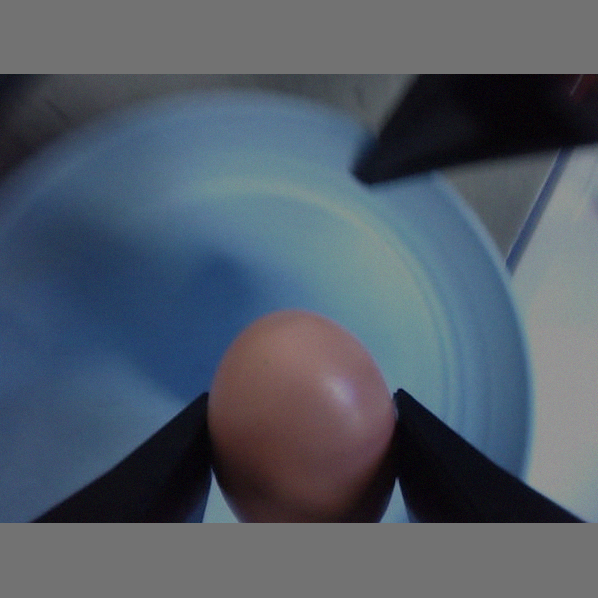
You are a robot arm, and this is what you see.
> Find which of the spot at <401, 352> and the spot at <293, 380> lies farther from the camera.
The spot at <401, 352>.
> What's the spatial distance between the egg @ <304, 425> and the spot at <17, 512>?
Approx. 14.5 cm.
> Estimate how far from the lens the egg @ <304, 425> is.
Approx. 9.8 cm.
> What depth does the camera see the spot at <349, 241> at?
Approx. 22.2 cm.
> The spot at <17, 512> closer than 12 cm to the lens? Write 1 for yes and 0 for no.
0
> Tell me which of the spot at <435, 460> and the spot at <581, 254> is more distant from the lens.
The spot at <581, 254>.
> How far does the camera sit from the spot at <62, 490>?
Approx. 18.9 cm.
